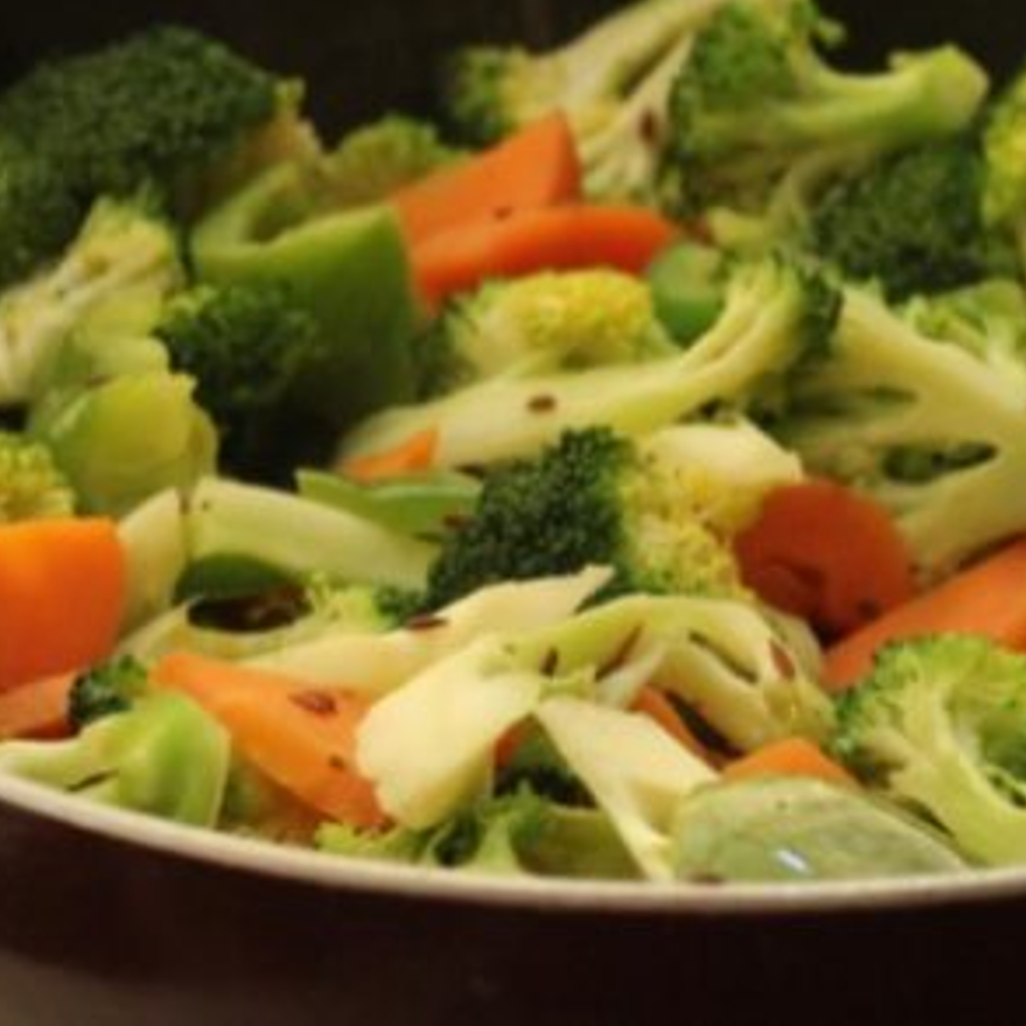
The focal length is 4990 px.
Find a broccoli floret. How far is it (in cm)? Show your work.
Location: (625, 390)
Edges: (344, 460), (835, 313)
Span in pixels = sqrt((835 - 344)^2 + (460 - 313)^2) = 513 px
Physical span ≈ 5.5 cm
Depth = focal length * physical span / span in pixels = 4990 * 5.5 / 513 = 53.5 cm
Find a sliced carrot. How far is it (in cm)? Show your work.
Location: (541, 243)
Edges: (414, 260), (674, 225)
Span in pixels = sqrt((674 - 414)^2 + (260 - 225)^2) = 262 px
Physical span ≈ 3.0 cm
Depth = focal length * physical span / span in pixels = 4990 * 3.0 / 262 = 57.1 cm
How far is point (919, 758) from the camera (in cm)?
46.9
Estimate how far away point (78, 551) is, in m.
0.501
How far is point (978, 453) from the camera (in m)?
0.542
